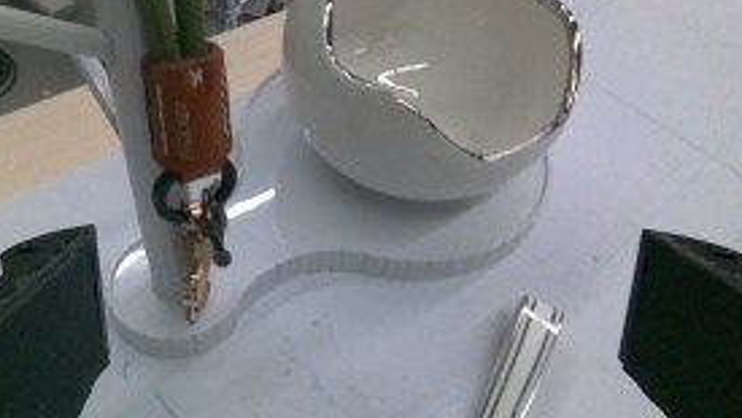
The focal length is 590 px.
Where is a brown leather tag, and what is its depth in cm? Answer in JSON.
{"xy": [187, 90], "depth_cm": 14.8}
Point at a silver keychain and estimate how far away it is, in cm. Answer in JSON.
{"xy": [530, 343], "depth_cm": 23.7}
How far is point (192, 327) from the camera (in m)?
0.237
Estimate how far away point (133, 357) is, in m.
0.241
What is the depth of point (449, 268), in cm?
27.3
